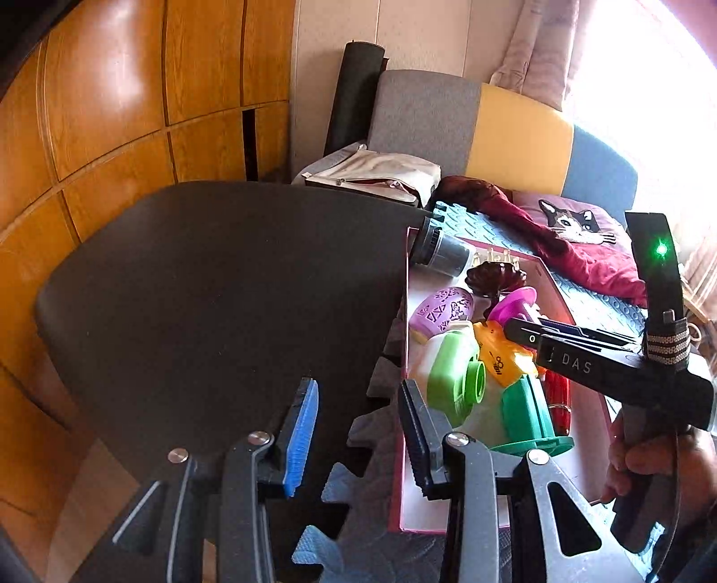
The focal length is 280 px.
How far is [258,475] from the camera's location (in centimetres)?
6.3

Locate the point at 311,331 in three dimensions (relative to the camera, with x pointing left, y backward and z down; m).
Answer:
(0.041, -0.252, 0.017)

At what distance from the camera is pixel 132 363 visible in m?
0.206

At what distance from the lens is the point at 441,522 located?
128 millimetres

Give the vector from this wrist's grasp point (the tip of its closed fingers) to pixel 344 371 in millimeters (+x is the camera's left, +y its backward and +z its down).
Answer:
(9, -94, 13)

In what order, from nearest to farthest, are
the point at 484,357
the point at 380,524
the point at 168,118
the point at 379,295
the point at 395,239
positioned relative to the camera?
the point at 380,524 → the point at 484,357 → the point at 379,295 → the point at 395,239 → the point at 168,118

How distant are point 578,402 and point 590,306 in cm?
20.0

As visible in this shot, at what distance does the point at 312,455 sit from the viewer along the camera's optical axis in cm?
17.2

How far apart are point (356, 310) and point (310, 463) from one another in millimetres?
154

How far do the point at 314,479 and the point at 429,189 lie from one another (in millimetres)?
667

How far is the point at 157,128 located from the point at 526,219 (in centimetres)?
96.2

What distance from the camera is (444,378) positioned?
14.6 cm

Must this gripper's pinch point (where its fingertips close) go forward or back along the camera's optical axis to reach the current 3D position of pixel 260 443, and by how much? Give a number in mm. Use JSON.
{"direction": "back", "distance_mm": 57}

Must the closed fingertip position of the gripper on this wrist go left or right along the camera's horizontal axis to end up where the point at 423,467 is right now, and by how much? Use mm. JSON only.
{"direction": "right", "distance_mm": 20}

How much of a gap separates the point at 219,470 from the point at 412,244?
0.275 meters

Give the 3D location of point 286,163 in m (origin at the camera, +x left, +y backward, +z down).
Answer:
(0.363, -1.246, -0.777)

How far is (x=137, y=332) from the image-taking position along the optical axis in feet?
0.766

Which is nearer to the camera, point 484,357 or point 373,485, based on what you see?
point 373,485

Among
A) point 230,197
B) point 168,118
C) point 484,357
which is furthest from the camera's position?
point 168,118

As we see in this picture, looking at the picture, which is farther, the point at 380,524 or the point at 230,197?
the point at 230,197

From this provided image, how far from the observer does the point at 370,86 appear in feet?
2.650

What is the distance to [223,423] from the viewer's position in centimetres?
18.1

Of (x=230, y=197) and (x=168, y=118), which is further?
(x=168, y=118)

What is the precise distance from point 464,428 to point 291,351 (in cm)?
15.5

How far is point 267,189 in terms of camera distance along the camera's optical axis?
0.502 meters

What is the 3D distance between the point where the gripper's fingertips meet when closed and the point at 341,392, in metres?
0.084

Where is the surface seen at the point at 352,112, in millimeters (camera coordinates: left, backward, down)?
(15, -888, -800)
